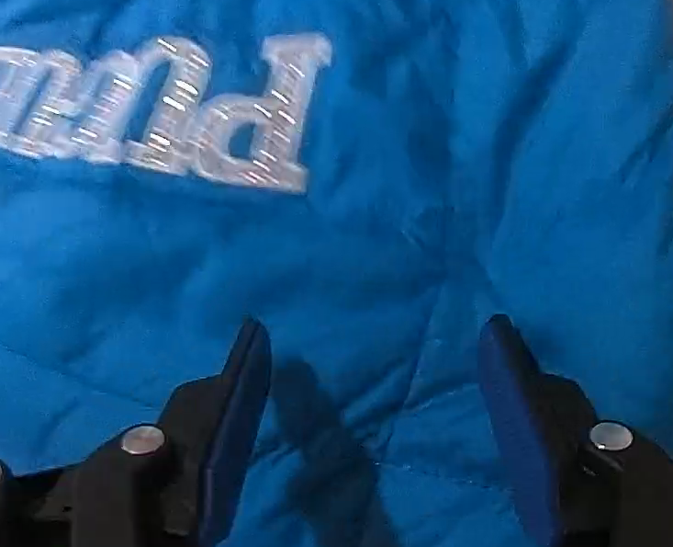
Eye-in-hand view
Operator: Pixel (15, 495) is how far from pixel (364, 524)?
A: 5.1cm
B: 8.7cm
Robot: B
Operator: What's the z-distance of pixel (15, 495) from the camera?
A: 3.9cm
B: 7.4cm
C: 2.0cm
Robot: B
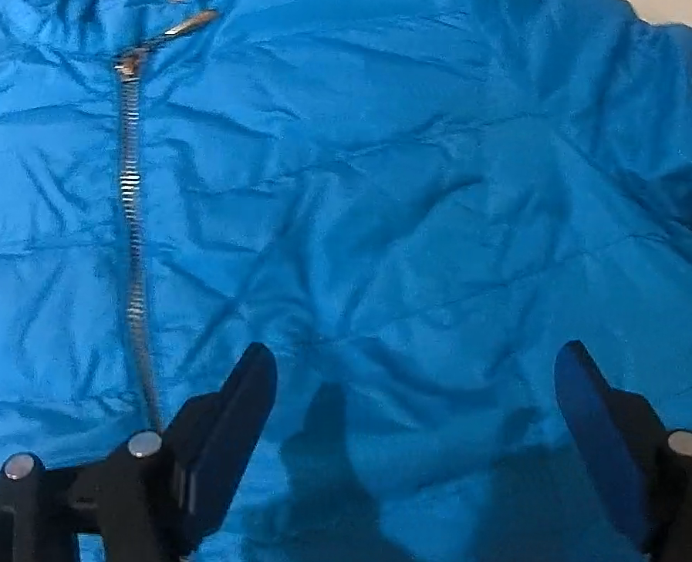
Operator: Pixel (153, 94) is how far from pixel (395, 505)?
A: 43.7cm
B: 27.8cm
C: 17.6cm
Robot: C
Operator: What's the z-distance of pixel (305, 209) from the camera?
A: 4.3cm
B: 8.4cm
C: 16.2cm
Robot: C
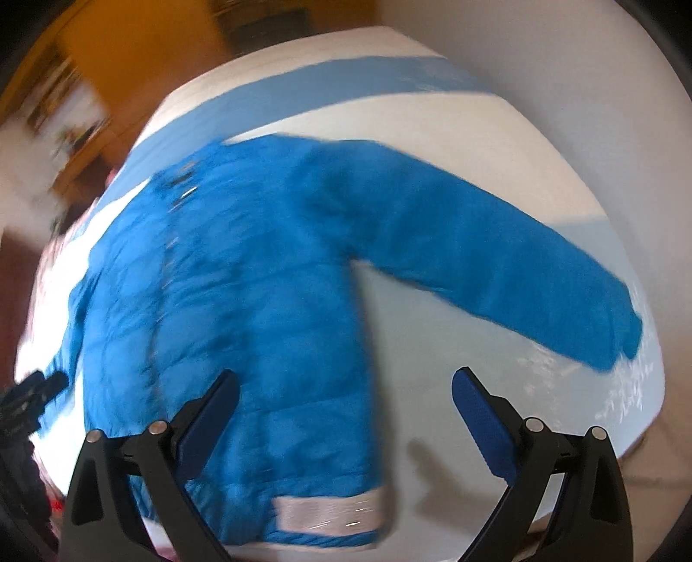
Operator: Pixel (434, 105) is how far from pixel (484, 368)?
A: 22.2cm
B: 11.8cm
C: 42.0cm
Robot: C
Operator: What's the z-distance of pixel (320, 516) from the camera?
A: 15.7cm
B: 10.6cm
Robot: A
